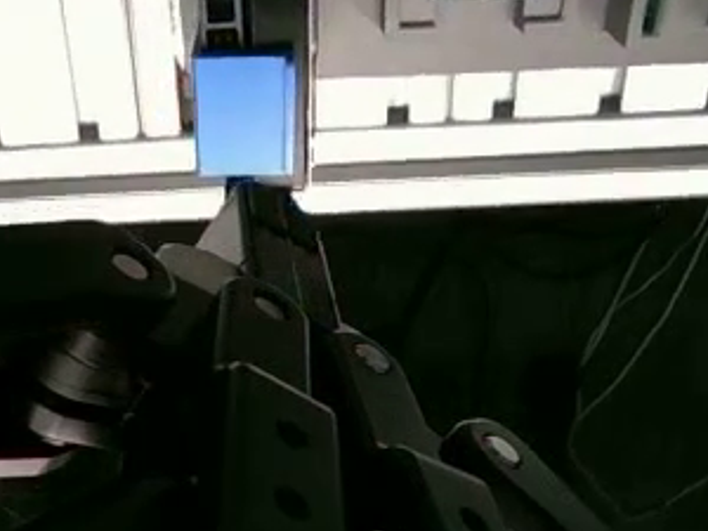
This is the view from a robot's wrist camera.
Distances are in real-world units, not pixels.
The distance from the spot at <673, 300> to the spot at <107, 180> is 1.231m.
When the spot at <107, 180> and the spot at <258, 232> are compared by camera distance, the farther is the spot at <107, 180>.
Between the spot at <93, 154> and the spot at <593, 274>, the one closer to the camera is the spot at <93, 154>.
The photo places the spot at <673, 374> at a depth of 1.531m.
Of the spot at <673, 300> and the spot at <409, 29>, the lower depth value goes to the spot at <409, 29>.
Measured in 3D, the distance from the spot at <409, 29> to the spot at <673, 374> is 1.310m.
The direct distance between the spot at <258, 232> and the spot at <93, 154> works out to 0.229m.
